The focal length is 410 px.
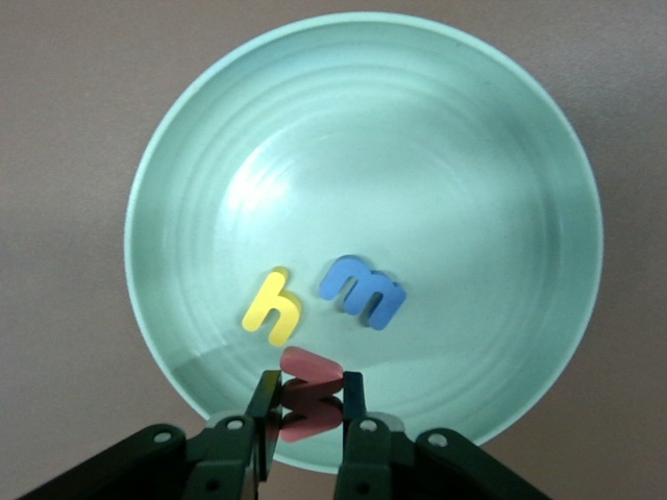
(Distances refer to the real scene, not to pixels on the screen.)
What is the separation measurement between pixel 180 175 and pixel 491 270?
0.479ft

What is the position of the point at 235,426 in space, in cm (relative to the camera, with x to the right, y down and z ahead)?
(-3.0, 5.1, 11.9)

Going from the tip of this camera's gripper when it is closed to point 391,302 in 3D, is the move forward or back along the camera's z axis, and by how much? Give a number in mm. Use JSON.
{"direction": "forward", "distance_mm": 24}

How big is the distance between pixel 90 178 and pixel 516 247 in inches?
7.90

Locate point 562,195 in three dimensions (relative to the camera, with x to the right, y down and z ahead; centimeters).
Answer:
(9.3, -2.5, 16.6)

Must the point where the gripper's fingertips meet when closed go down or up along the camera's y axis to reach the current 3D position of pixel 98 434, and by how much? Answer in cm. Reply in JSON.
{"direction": "down", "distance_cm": 3.7}

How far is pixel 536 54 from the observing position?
0.569 ft

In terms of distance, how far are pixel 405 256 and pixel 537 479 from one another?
0.495 feet

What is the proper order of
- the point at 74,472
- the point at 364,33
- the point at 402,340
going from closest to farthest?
1. the point at 74,472
2. the point at 364,33
3. the point at 402,340

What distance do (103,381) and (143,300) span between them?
0.237ft

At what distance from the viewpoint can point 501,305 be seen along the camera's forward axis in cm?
19.1

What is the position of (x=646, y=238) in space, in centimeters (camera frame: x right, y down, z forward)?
(14.7, -0.8, 19.0)

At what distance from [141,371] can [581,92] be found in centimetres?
25.1

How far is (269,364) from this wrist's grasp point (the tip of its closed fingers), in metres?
0.045

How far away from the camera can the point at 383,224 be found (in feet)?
0.613

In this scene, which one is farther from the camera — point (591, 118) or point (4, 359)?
point (4, 359)

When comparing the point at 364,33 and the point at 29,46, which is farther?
the point at 29,46

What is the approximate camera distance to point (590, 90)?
0.577 ft

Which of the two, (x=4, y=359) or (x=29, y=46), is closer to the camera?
(x=29, y=46)

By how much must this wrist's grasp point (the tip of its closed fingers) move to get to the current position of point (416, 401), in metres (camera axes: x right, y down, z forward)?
(0.050, 0.012, 0.038)

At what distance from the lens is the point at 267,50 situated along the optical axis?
0.154 metres

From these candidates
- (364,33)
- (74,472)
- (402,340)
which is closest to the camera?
(74,472)

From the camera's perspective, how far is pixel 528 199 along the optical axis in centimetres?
17.5

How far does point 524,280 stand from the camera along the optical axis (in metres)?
0.185

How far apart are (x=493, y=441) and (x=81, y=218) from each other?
240mm

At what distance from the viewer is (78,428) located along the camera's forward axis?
0.220 meters

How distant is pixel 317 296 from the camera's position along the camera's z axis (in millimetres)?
195
